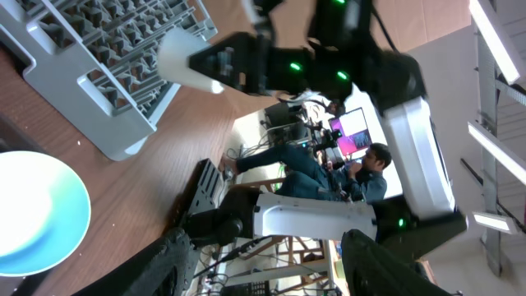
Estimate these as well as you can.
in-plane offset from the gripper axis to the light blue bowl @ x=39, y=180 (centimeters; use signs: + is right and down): [-25, 9]
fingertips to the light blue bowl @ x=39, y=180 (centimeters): 32
